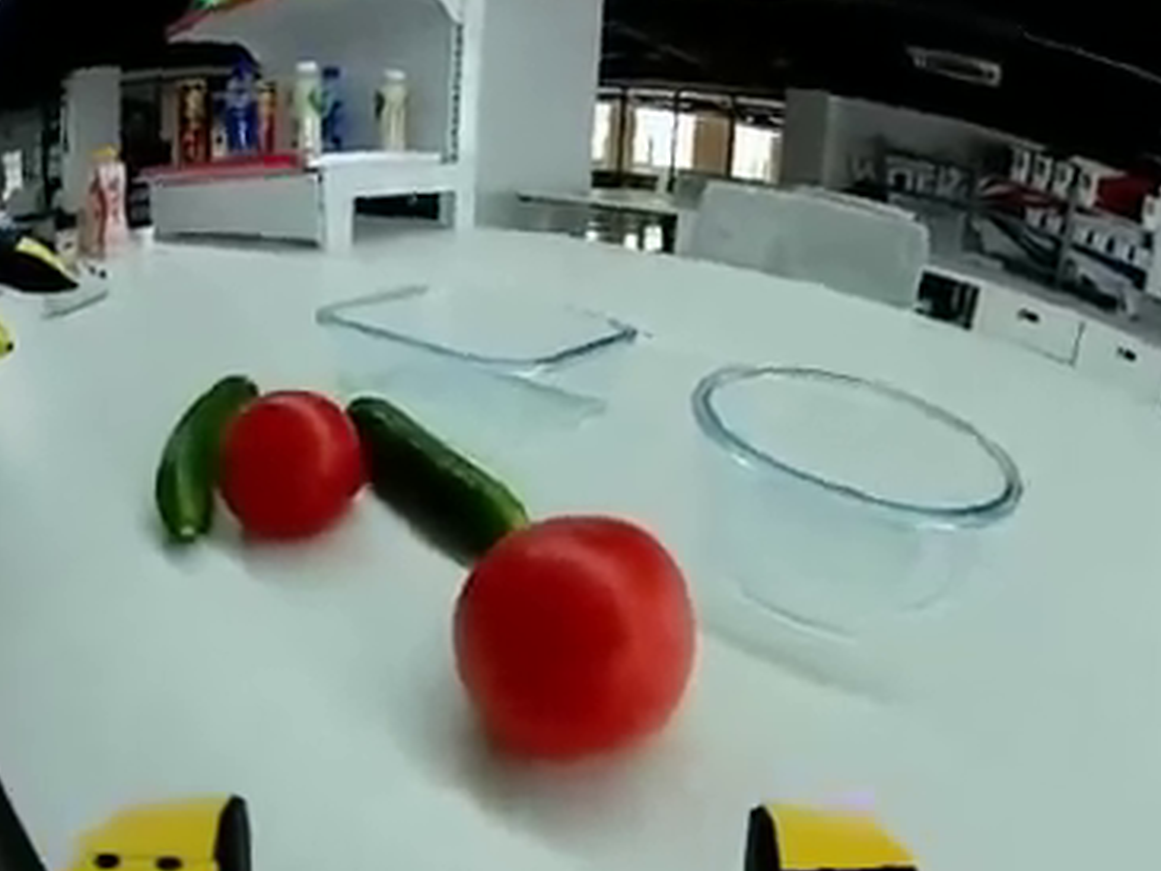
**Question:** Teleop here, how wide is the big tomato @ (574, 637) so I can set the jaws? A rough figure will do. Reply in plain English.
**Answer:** To grasp the big tomato @ (574, 637), the gripper must open about 3 in.

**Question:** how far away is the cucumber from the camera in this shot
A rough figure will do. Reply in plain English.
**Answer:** The range from the camera to the cucumber is 12 in.

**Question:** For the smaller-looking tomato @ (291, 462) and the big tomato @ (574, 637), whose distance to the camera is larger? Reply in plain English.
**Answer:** Between the big tomato @ (574, 637) and the smaller-looking tomato @ (291, 462), the one that lies farther from the camera is the smaller-looking tomato.

